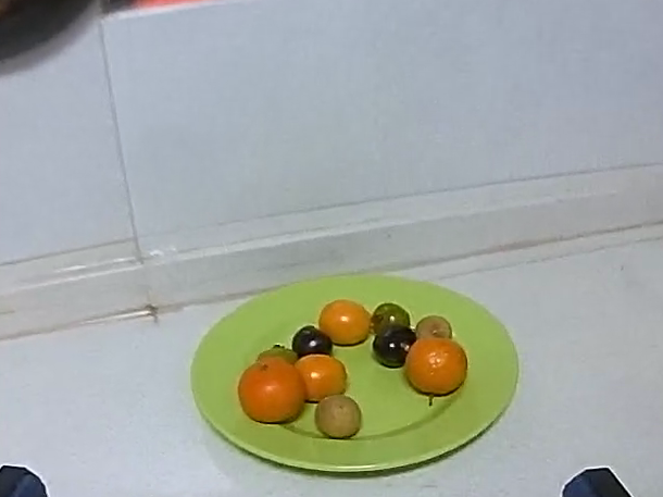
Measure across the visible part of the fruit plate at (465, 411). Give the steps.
True span ≈ 21.7 cm
Edges: (190, 374), (518, 374)
Span in the image = 518 − 190 = 328 px
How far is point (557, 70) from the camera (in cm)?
55.4
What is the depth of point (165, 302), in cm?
55.9
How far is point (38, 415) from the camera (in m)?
0.444
